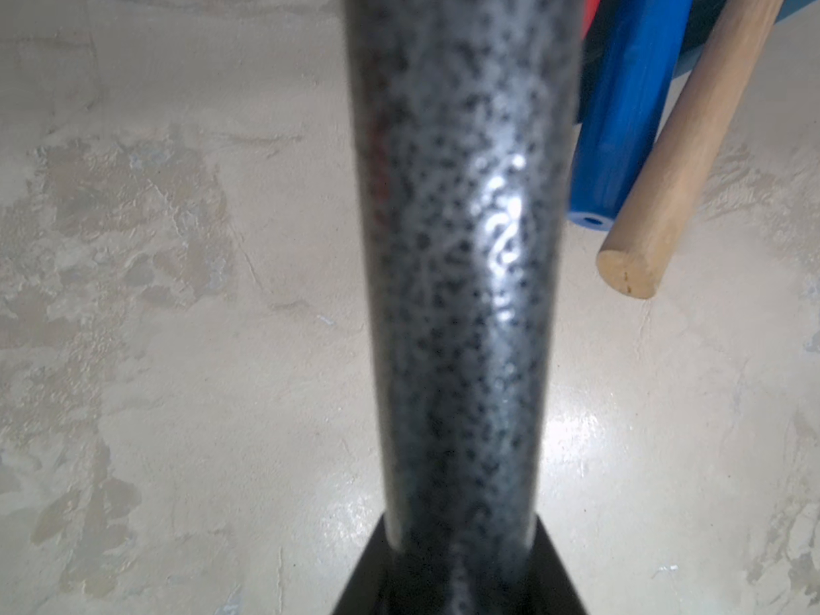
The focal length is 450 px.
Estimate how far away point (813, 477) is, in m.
0.337
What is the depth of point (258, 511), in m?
0.240
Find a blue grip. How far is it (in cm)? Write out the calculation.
Location: (622, 117)
Opposite edges: (602, 62), (669, 82)
Size in the image = √((669 − 602)² + (82 − 62)²) = 70 px
True size ≈ 2.5 cm
Depth = focal length × true size / size in the image = 450 × 2.5 / 70 = 16.1 cm
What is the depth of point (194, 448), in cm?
23.0
